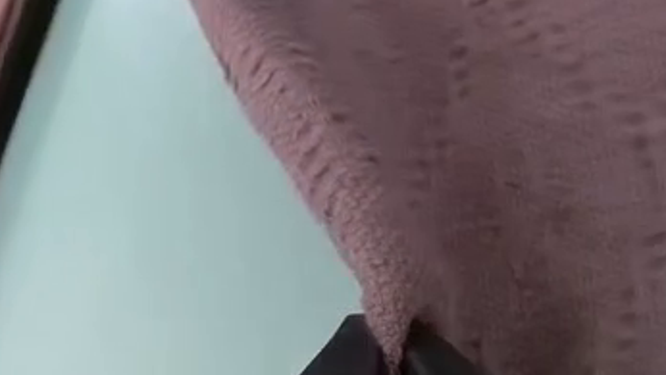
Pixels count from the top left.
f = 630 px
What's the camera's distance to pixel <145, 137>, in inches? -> Its depth is about 10.5 in.
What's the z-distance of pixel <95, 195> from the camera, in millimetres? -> That's 273 mm.
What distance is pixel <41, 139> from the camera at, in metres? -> Its depth is about 0.308 m.
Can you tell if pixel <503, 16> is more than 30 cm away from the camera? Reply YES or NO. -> NO.
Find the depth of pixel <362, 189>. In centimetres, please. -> Pixel <362, 189> sits about 11.5 cm away.
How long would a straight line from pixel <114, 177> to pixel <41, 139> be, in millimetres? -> About 65 mm apart.
